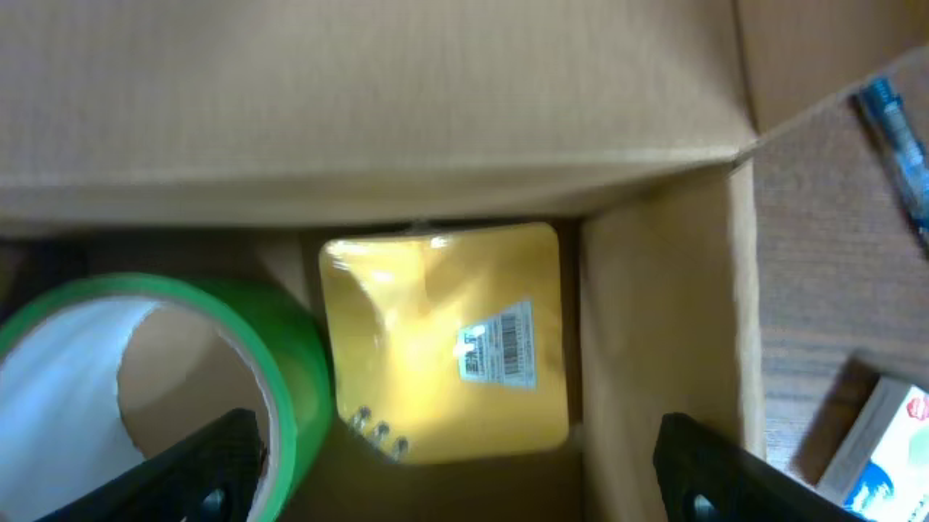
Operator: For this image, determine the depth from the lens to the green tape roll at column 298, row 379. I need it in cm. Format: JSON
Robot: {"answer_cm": 13.7}
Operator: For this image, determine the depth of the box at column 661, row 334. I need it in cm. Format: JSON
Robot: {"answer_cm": 11.2}
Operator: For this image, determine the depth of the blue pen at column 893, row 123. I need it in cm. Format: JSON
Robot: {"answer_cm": 17.4}
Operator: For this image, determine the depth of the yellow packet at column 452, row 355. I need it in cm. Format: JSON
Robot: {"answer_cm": 15.6}
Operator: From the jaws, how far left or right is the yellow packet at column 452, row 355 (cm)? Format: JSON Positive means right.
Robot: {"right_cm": -0.3}
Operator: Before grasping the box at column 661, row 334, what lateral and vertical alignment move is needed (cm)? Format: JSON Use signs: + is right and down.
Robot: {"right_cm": 4.8, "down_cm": -0.8}
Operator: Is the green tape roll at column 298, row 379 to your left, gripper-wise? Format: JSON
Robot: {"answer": true}
